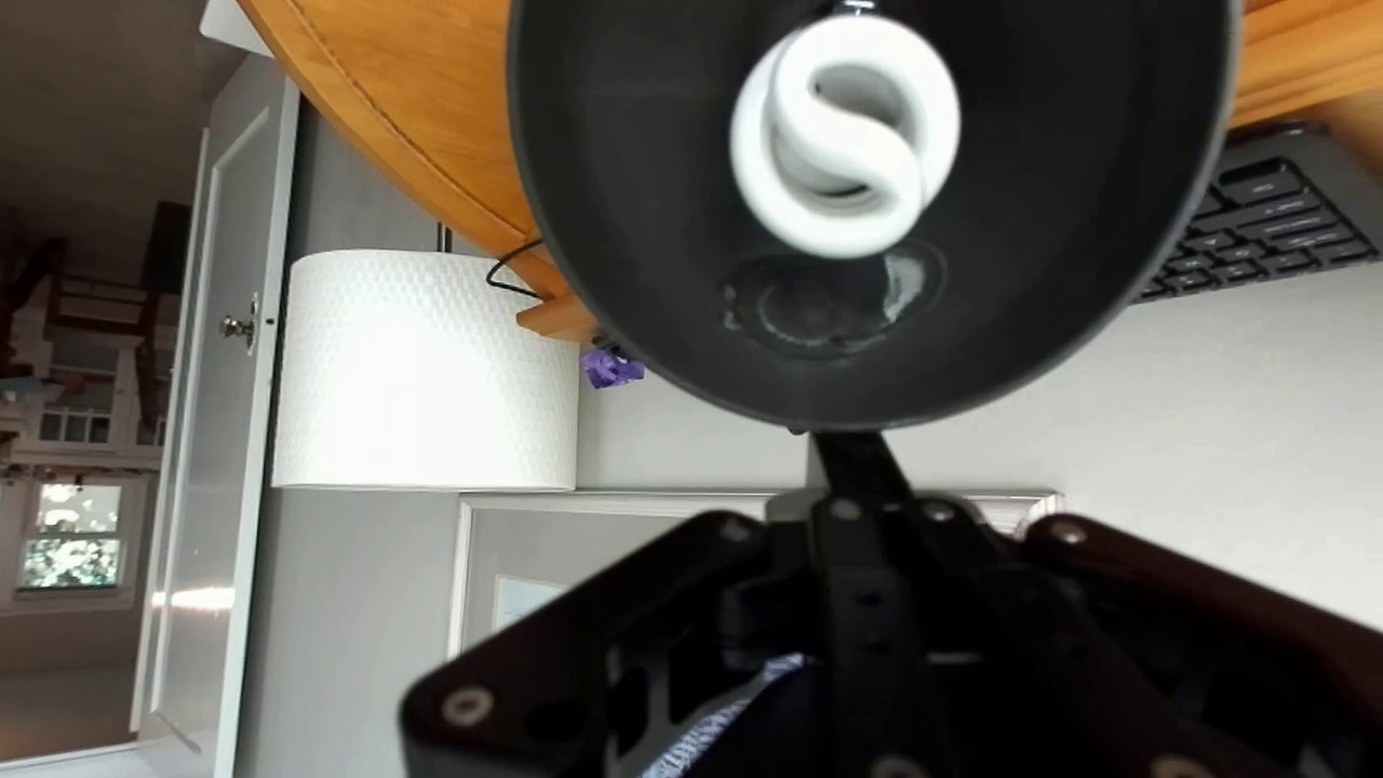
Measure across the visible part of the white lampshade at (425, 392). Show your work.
True size ≈ 23.1 cm
Edge pixels: (423, 489), (430, 253)
Apparent size = sqrt((430 - 423)^2 + (489 - 253)^2) = 236 px
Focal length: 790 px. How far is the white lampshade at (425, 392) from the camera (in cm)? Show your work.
Depth = focal length * true size / apparent size = 790 * 23.1 / 236 = 77.3 cm
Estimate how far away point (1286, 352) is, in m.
0.467
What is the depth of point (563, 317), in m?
0.584
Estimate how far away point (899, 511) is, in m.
0.128
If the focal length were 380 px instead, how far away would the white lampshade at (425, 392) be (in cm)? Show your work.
Depth = focal length * true size / apparent size = 380 * 23.1 / 236 = 37.2 cm
